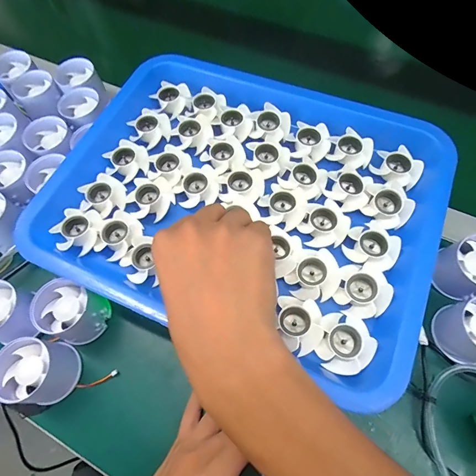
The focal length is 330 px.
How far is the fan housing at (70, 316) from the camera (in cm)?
31.7
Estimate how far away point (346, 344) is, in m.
0.238
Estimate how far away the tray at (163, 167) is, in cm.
31.4
